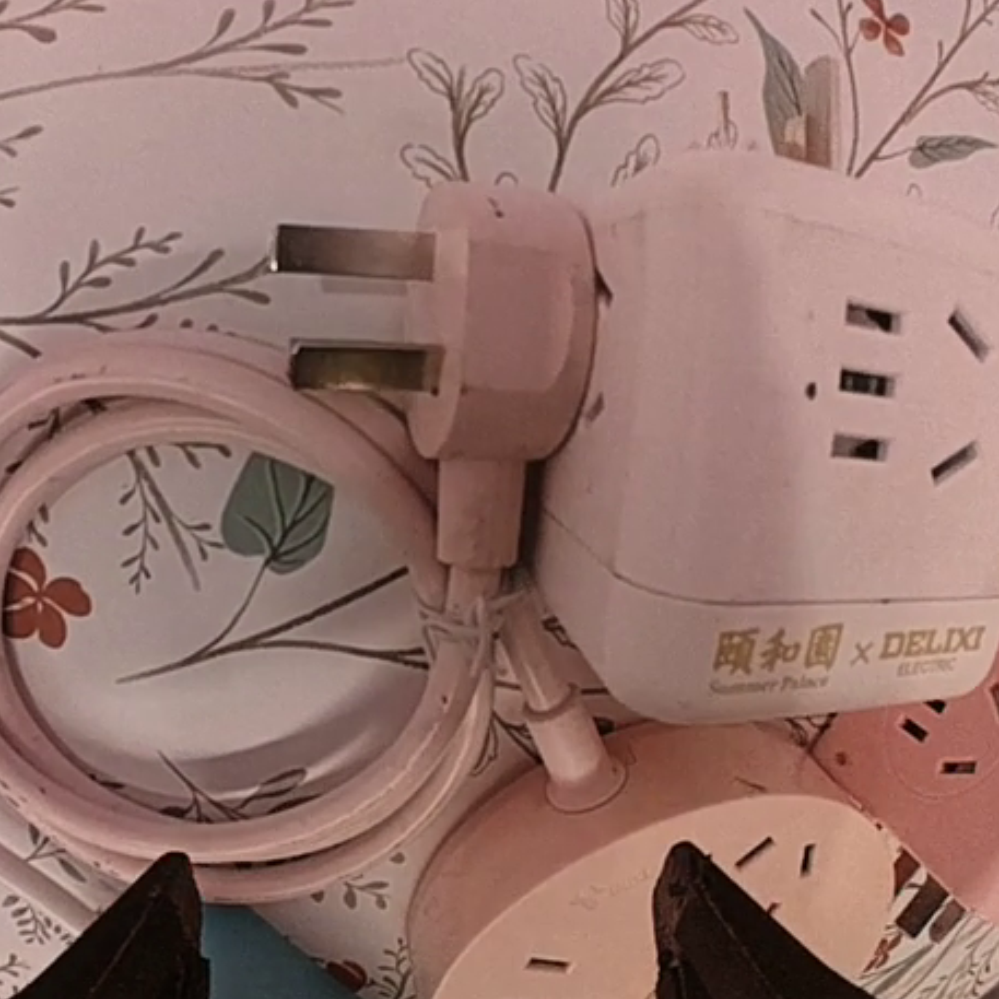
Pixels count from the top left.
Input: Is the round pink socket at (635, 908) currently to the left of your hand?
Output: No
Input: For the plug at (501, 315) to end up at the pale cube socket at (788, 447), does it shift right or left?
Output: right
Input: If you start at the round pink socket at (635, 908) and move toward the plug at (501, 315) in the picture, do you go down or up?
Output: up
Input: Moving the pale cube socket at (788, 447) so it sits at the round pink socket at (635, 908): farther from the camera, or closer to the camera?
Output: farther
